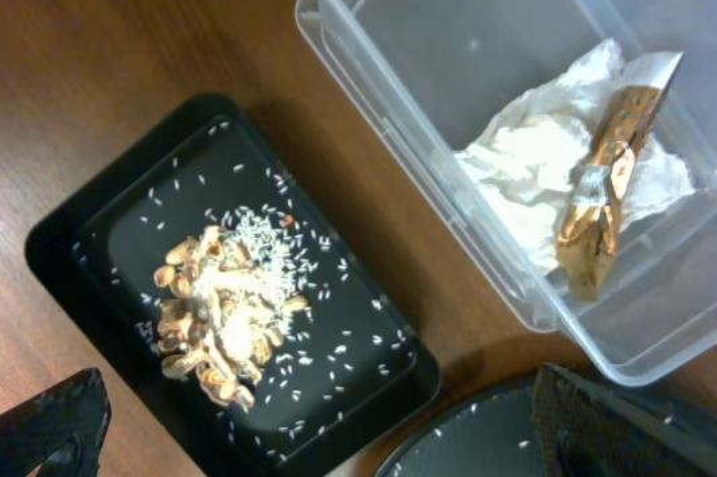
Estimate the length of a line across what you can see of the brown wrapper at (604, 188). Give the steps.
Actual size ≈ 16.6 cm
Edges: (572, 290), (648, 55)
Size in pixels = √((648 − 572)² + (290 − 55)²) = 247 px
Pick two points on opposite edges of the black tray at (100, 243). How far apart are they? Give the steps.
Actual size ≈ 27.3 cm
Edges: (114, 163), (352, 452)
Size in pixels = √((352 − 114)² + (452 − 163)²) = 374 px
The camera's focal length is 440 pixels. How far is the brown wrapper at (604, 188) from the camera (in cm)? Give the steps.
Distance from the camera = focal length × actual size ÷ size in pixels = 440 × 16.6 ÷ 247 = 29.6 cm
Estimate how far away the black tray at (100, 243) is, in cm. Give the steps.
Distance from the camera = focal length × actual size ÷ size in pixels = 440 × 27.3 ÷ 374 = 32.1 cm
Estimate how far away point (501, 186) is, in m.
0.318
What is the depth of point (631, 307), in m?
0.313
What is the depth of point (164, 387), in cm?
34.3
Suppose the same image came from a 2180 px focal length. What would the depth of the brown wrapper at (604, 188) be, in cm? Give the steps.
Distance from the camera = focal length × actual size ÷ size in pixels = 2180 × 16.6 ÷ 247 = 146.5 cm
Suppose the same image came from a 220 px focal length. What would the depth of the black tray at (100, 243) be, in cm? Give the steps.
Distance from the camera = focal length × actual size ÷ size in pixels = 220 × 27.3 ÷ 374 = 16.1 cm
